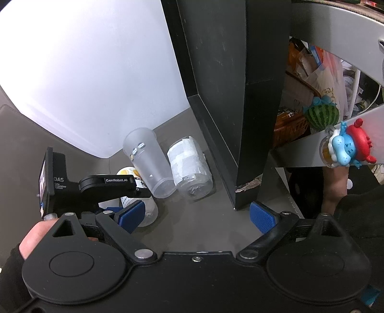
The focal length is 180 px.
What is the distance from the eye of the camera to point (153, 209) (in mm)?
325

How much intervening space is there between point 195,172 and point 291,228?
0.219m

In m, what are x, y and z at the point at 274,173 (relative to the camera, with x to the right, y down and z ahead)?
(0.139, 0.024, 0.294)

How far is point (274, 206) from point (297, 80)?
0.760 feet

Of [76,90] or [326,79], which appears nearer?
[326,79]

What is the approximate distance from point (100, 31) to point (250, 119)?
41.6cm

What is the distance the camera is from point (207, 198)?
1.039 ft

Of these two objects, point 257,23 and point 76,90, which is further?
point 76,90

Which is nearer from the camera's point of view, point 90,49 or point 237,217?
point 237,217

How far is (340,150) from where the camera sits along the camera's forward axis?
9.8cm

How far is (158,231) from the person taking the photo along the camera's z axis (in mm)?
316

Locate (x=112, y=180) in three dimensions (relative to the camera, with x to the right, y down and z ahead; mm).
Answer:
(-116, 29, 227)

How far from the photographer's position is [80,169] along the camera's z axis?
0.438 meters

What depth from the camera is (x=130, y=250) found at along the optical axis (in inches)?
2.25

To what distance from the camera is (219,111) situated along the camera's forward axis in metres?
0.325

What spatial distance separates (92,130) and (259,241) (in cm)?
56.6

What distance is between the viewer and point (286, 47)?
0.093m
